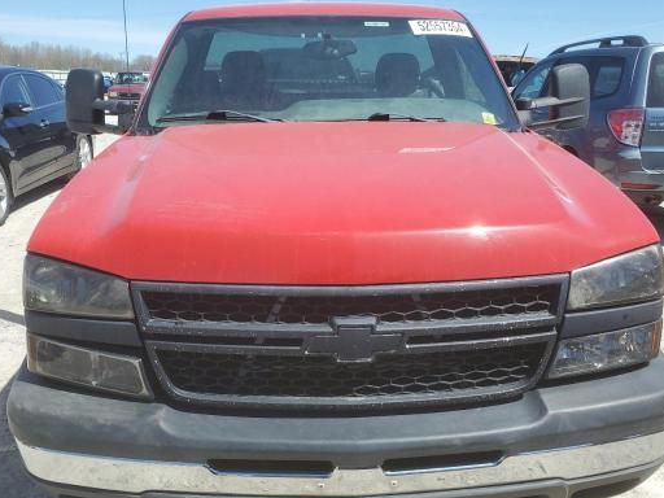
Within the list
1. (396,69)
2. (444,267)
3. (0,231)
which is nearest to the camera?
(444,267)

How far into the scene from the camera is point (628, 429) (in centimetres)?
192

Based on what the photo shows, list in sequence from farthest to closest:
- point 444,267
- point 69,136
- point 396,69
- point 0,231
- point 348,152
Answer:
point 69,136
point 0,231
point 396,69
point 348,152
point 444,267

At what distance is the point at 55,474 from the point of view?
74.5 inches

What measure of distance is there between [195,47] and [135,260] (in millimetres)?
1916

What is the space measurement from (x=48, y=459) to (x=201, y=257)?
744 mm

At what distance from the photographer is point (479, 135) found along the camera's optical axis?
9.04 ft

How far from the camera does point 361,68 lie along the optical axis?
3.30 metres

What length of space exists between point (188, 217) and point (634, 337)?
54.3 inches

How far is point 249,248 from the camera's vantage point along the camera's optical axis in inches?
71.0

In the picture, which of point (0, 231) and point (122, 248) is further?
point (0, 231)

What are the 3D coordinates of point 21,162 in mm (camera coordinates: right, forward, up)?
(-3555, 7517, 987)

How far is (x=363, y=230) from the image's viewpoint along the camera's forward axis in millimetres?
1820

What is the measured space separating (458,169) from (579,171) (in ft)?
1.59

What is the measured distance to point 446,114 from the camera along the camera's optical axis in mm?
3116

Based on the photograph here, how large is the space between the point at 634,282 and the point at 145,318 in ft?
4.70

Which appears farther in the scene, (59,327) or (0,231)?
(0,231)

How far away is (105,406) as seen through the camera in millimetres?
1873

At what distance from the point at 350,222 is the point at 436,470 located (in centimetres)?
73

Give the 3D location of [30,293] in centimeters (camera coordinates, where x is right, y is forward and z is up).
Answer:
(-90, 195, -13)

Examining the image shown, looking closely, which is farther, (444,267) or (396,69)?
(396,69)

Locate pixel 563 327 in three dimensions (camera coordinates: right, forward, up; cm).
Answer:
(67, 193, -23)

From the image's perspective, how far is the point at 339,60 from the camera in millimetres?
3311
